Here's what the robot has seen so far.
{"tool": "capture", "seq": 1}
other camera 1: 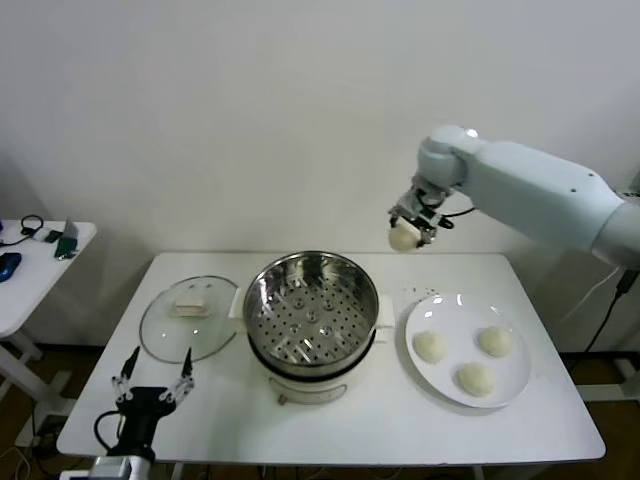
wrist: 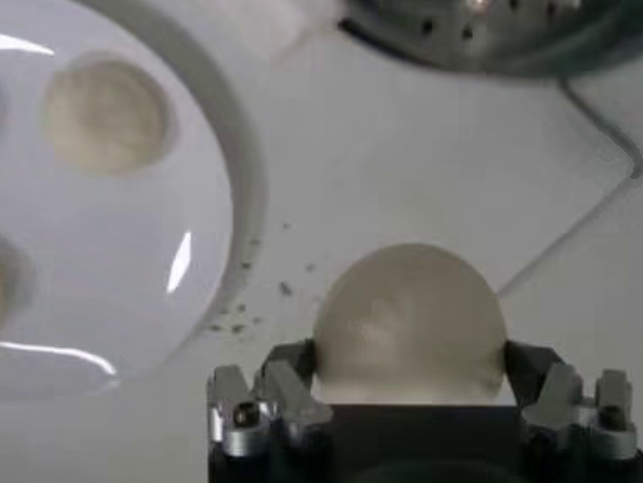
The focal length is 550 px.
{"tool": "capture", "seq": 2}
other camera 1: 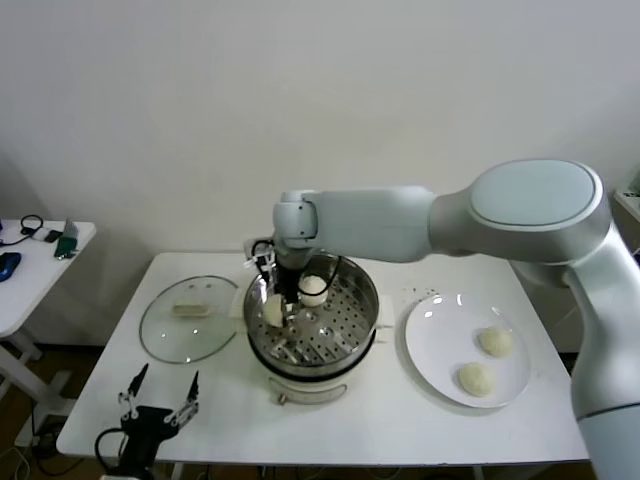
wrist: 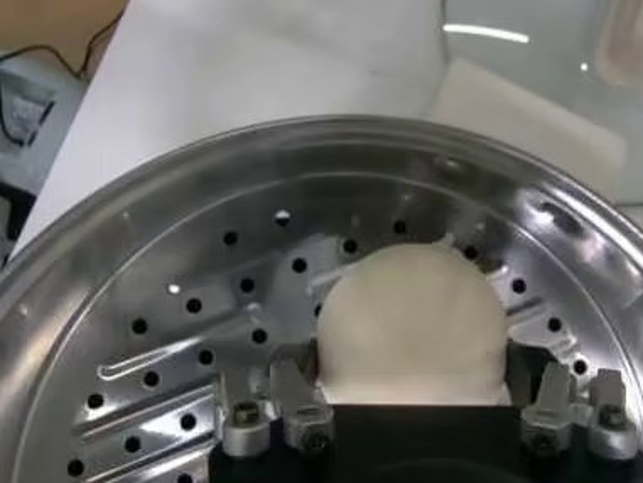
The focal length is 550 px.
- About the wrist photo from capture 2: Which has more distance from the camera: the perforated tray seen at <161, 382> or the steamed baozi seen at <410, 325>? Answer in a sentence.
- From the camera's viewpoint, the farther of the steamed baozi seen at <410, 325> and the perforated tray seen at <161, 382> is the perforated tray.
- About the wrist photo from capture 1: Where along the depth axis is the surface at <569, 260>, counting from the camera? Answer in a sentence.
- In camera coordinates, the surface at <569, 260> has a depth of 0.522 metres.
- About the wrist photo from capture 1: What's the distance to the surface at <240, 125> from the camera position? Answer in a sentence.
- The image puts the surface at <240, 125> at a depth of 0.453 metres.
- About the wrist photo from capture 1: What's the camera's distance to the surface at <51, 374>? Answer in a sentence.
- Along the camera's viewing axis, the surface at <51, 374> is 0.502 metres out.
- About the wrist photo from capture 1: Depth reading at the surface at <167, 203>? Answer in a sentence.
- The camera is separated from the surface at <167, 203> by 0.465 metres.
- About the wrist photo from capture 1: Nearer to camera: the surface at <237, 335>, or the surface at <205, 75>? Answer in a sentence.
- Comparing how far the surface at <237, 335> and the surface at <205, 75> are from the camera, the nearer is the surface at <205, 75>.
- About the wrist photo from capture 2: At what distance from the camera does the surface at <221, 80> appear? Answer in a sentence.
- The surface at <221, 80> sits 0.412 metres from the camera.
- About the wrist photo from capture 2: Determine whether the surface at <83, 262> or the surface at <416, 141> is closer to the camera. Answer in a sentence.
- When the surface at <83, 262> and the surface at <416, 141> are compared by distance to the camera, the closer is the surface at <416, 141>.
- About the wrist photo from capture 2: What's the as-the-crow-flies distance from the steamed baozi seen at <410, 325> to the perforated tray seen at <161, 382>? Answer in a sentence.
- The real-world distance between the steamed baozi seen at <410, 325> and the perforated tray seen at <161, 382> is approximately 0.115 metres.
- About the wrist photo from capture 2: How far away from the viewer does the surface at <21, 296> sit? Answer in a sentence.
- The camera sees the surface at <21, 296> at a depth of 0.203 metres.
